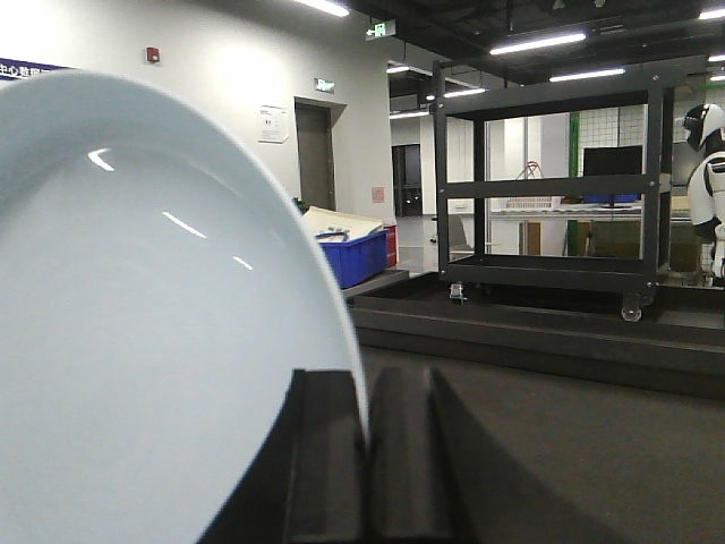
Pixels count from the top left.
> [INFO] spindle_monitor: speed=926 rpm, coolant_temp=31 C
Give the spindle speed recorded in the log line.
926 rpm
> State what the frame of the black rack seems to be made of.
Dark painted metal
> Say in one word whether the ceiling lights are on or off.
On
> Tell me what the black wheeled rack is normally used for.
It is used for storing things on shelves and rolling them from place to place.
> Of point (367, 326) and the spot at (589, 455), which sits deeper in the scene?
point (367, 326)
> Work out how far point (92, 425) is from the camera's viewpoint.
roughly 0.161 meters
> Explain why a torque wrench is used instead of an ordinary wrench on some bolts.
A torque wrench lets you tighten a bolt to a set torque so it is neither too loose nor too tight.
